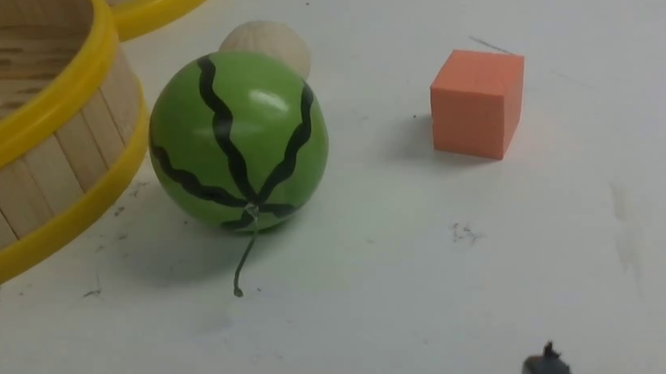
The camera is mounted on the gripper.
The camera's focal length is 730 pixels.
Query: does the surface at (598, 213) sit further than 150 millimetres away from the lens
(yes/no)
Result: Yes.
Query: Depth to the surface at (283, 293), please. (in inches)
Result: Estimated at 11.5 inches.
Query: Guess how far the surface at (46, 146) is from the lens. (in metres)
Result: That's 0.317 metres.
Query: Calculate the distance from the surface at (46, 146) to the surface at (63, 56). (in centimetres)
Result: Roughly 12.4 centimetres.
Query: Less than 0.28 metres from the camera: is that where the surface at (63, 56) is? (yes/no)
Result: No.
